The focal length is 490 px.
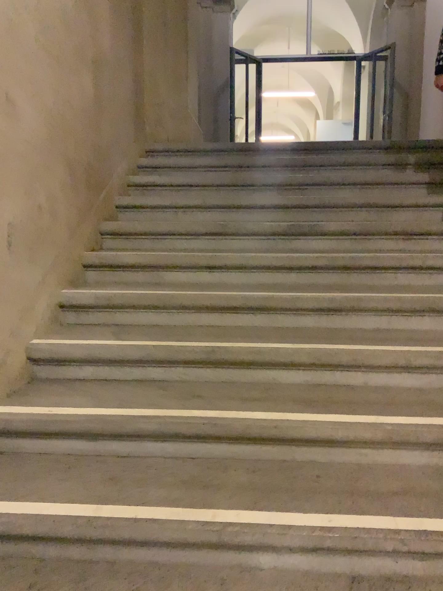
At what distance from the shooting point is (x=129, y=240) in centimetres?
273

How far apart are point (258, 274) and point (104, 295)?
2.49 feet

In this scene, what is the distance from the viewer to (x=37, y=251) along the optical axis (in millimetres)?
2025

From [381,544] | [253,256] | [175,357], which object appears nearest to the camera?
[381,544]

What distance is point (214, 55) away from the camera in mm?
4914

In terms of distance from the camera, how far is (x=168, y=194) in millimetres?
3156

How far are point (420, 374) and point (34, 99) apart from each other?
186 cm

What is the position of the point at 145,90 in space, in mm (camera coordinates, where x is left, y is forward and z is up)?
(563, 3670, 1490)

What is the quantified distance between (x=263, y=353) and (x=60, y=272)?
3.35ft

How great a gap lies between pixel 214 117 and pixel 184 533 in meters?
4.36

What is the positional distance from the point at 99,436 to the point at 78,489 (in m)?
0.25

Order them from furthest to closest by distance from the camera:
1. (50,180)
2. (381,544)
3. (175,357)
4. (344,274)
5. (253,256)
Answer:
1. (253,256)
2. (344,274)
3. (50,180)
4. (175,357)
5. (381,544)

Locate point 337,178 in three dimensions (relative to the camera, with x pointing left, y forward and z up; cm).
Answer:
(-77, 326, 74)

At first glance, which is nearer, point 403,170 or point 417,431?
point 417,431

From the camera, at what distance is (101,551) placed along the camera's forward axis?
1.36 metres

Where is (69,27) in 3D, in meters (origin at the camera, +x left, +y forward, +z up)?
(0.72, 2.35, 1.25)

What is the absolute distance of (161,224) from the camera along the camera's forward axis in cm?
285

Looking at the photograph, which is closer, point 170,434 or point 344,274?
point 170,434

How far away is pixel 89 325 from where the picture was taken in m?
2.16

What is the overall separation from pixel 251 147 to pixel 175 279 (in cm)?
187

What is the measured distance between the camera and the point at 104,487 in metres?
1.47

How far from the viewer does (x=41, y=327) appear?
206cm

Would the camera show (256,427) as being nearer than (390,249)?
Yes
